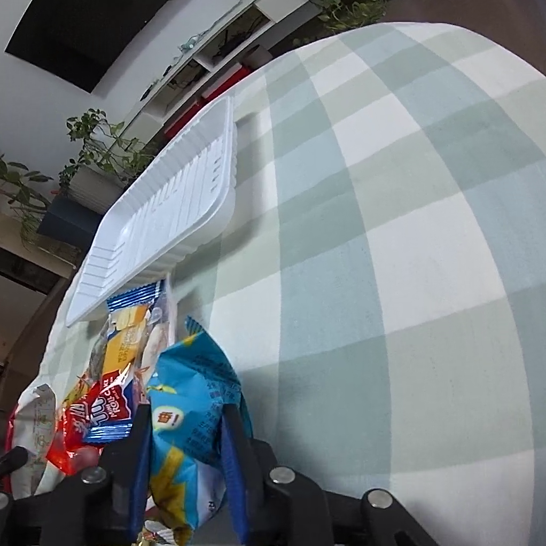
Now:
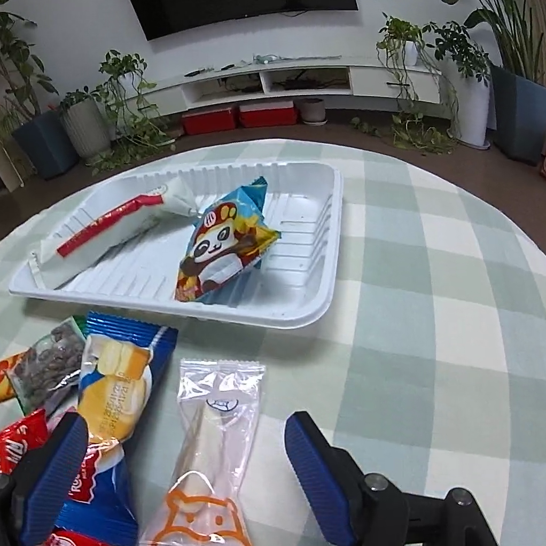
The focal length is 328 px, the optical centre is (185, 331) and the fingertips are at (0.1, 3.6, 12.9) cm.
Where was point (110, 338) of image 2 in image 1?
[124, 307]
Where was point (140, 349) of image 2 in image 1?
[143, 303]
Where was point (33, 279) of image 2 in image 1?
[77, 309]
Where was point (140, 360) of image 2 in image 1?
[143, 309]
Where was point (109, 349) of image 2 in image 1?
[122, 313]
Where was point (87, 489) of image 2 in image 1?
[124, 407]
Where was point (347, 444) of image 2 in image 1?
[290, 273]
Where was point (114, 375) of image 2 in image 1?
[127, 326]
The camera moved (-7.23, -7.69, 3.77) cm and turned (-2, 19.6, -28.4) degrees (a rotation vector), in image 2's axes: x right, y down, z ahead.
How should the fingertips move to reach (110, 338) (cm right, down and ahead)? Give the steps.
Same point in image 1: (124, 307)
Lens distortion: small
Without the rotation = (124, 307) rotated by (2, -19.6, 28.4) degrees = (25, 233)
Disparity in y = 233 - 338 = -105 px
Pixels from centre = 233 - 331 = -98 px
Depth = (focal length × move down - pixels from centre × move ahead) / disparity = (328 × (-7.69) - (-98) × 3.77) / (-105) = (-2522.32 - (-369.46)) / (-105) = -2152.86 / (-105) = 20.5 cm
Right of the camera = (x - centre x) × depth / focal length = (110 - 185) × 20.5 / 328 = -4.7 cm
Down from the camera = (y - centre y) × depth / focal length = (338 - 331) × 20.5 / 328 = 0.4 cm
Offset = (right, down, depth) - fingertips = (-4.7, 0.4, 20.5) - (0.1, 3.6, 12.9) = (-4.8, -3.2, 7.6) cm
Between the fingers? no
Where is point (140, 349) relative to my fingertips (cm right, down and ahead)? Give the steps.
Same point in image 1: (143, 303)
Lens distortion: small
Without the rotation = (143, 303) rotated by (2, -19.6, 28.4) degrees = (48, 241)
Disparity in y = 241 - 349 = -108 px
Pixels from centre = 241 - 331 = -90 px
Depth = (focal length × move down - pixels from centre × move ahead) / disparity = (328 × (-7.69) - (-90) × 3.77) / (-108) = (-2522.32 - (-339.3)) / (-108) = -2183.02 / (-108) = 20.2 cm
Right of the camera = (x - centre x) × depth / focal length = (140 - 185) × 20.2 / 328 = -2.8 cm
Down from the camera = (y - centre y) × depth / focal length = (349 - 331) × 20.2 / 328 = 1.1 cm
Offset = (right, down, depth) - fingertips = (-2.8, 1.1, 20.2) - (0.1, 3.6, 12.9) = (-2.9, -2.5, 7.3) cm
Between the fingers? no
